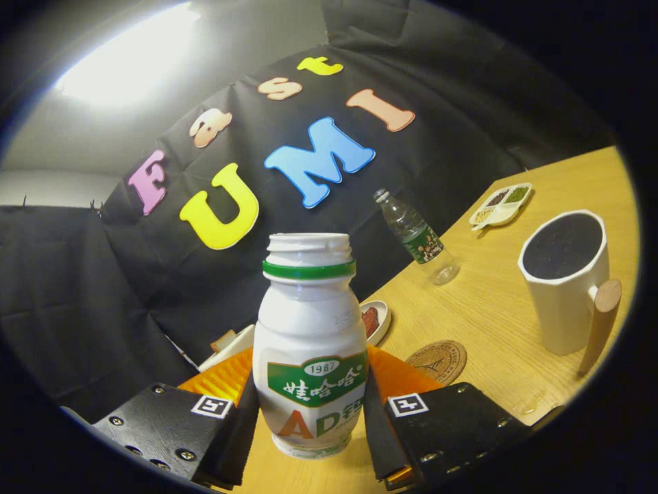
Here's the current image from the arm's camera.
Report the depth value at the open white bottle at (x=311, y=342). In cm, please. Roughly 8.2 centimetres
ok so the tabletop at (x=487, y=302) and pixel (x=451, y=121), which one is further away from the camera in this shot Pixel (x=451, y=121)
Let me check the distance from pixel (x=451, y=121) to the open white bottle at (x=311, y=342). In cm, please. Roughly 107.3 centimetres
Looking at this photo, what's the depth of pixel (x=316, y=373)? In cm, please. Roughly 7.9 centimetres
Using depth, how far is the tabletop at (x=487, y=302) from pixel (x=379, y=110)? In cm, please. Roughly 88.2 centimetres
Between pixel (x=344, y=365) and pixel (x=378, y=165), which is further from where the shot was taken? Pixel (x=378, y=165)
What's the spatial distance between pixel (x=316, y=373) and pixel (x=344, y=365)? In cm, please. Roughly 1.3 centimetres
What depth would a depth sensor at the camera report for pixel (x=300, y=116)? In cm, please. Roughly 75.4 centimetres
